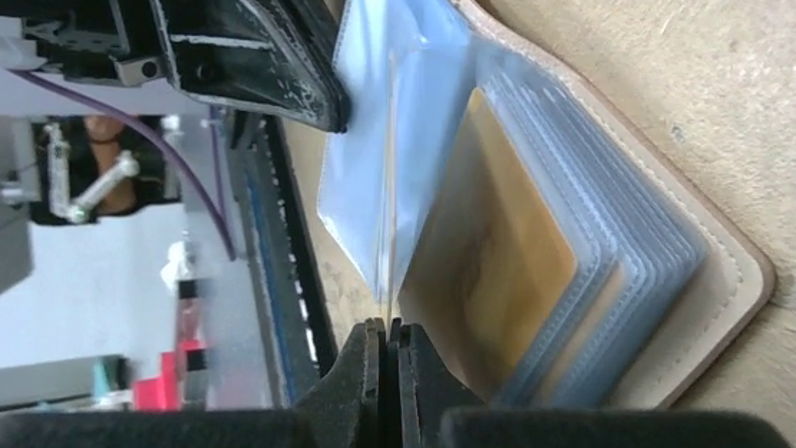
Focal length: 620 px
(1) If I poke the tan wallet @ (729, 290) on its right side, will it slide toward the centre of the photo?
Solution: Yes
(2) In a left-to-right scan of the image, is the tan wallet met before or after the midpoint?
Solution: After
